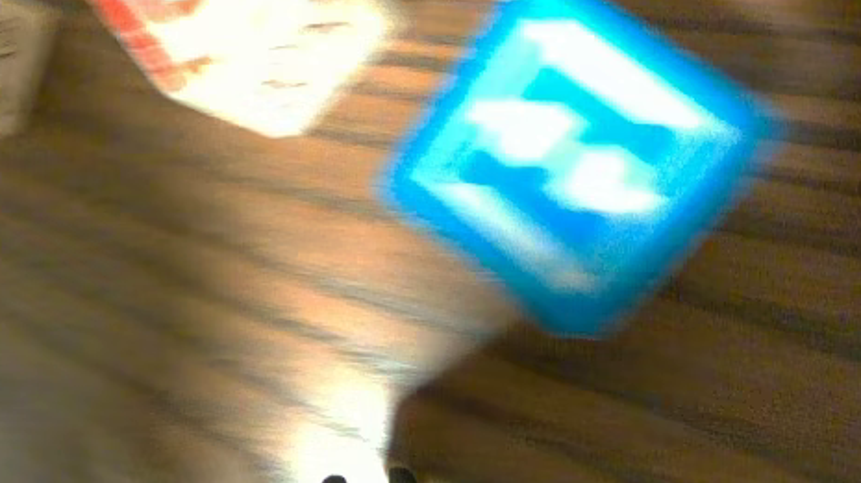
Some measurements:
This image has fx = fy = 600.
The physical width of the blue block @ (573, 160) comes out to 3.3 centimeters.
